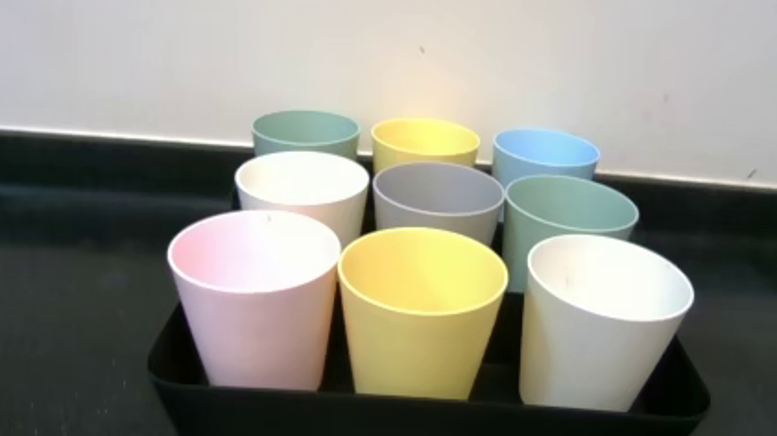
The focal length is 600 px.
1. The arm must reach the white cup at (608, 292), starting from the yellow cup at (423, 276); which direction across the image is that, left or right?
right
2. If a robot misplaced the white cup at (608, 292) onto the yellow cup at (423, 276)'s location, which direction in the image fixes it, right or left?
right
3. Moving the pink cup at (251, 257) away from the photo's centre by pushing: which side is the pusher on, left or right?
right
